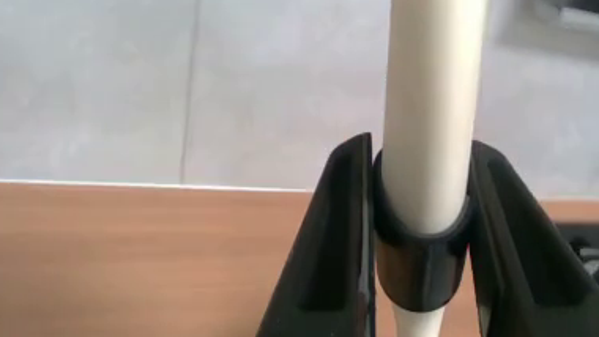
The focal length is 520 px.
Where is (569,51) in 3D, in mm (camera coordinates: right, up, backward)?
(420, 185, -746)

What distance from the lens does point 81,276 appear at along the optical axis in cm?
63.3

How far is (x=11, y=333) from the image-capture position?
0.559 m

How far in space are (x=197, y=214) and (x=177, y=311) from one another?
0.566 ft

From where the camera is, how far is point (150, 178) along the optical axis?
2.630 ft

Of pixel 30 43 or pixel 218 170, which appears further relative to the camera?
pixel 218 170

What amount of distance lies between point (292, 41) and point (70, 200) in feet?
1.184

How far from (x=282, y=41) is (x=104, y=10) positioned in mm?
213

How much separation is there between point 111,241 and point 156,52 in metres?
0.246

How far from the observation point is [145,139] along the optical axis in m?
0.758

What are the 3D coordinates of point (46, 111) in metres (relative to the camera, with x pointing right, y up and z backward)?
(-0.319, 0.073, -0.712)

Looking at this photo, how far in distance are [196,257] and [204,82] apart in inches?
9.16

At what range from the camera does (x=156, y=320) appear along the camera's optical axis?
0.605m

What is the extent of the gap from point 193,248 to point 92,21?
0.998 ft

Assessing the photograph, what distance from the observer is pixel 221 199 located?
0.795 metres

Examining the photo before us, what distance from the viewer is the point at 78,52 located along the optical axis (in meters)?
0.673

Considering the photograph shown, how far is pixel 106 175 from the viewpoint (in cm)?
78.3

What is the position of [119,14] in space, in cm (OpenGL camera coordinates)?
(-21.1, 18.3, -65.3)

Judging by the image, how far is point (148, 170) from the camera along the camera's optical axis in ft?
2.602

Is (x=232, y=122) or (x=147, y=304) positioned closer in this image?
(x=147, y=304)

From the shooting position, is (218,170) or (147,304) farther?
(218,170)
